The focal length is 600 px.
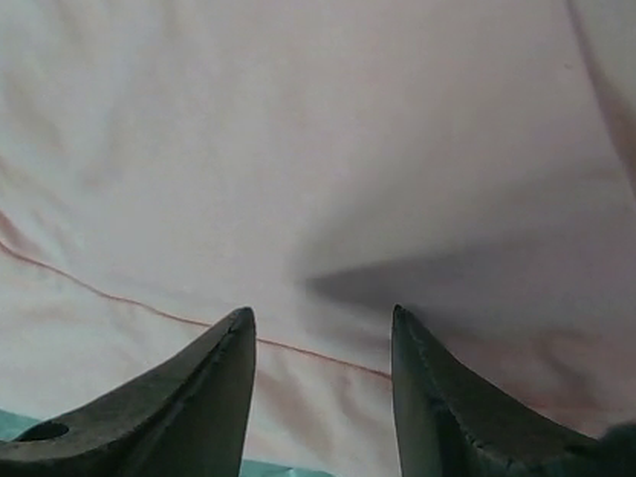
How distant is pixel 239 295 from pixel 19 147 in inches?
3.69

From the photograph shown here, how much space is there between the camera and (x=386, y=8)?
0.419 ft

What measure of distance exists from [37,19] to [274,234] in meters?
0.095

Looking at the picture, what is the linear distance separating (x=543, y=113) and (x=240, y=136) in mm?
76

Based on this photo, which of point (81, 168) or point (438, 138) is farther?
point (81, 168)

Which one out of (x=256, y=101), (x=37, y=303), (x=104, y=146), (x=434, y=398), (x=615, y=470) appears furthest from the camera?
(x=37, y=303)

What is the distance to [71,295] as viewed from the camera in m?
0.224

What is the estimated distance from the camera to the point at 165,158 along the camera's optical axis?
0.574 feet

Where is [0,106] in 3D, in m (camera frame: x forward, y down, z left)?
(0.202, -0.044, 0.105)

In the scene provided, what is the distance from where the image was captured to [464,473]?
6.3cm

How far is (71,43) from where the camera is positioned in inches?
6.92

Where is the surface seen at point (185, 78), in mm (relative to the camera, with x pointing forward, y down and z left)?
(161, -42, 35)

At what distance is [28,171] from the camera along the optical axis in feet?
0.684

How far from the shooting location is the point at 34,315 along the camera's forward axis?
0.796 ft

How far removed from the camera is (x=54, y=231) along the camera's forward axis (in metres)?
0.214

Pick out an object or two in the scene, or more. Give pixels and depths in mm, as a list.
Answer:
- hem [301, 346]: 177 mm

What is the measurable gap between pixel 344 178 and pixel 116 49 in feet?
0.247
